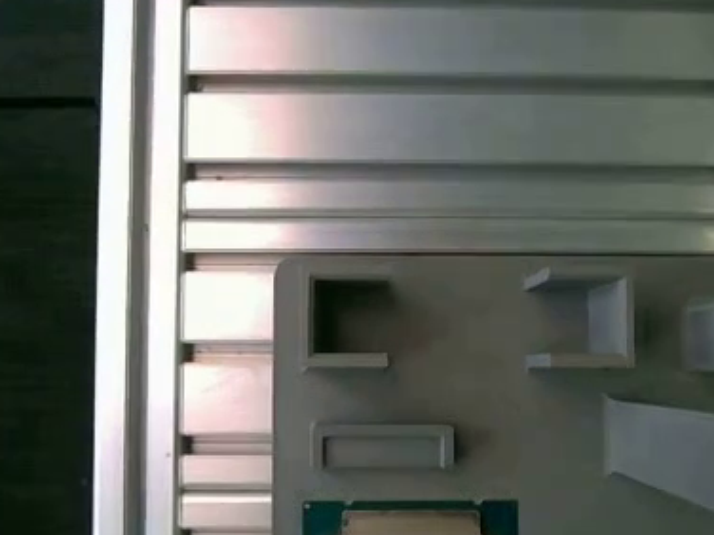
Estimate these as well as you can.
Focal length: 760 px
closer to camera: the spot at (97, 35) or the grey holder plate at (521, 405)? the grey holder plate at (521, 405)
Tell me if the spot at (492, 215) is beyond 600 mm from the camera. no
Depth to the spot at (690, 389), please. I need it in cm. roughly 32 cm
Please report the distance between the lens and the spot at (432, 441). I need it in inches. roughly 12 in
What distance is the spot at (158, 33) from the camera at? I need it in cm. roughly 34 cm
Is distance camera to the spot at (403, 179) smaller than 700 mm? yes
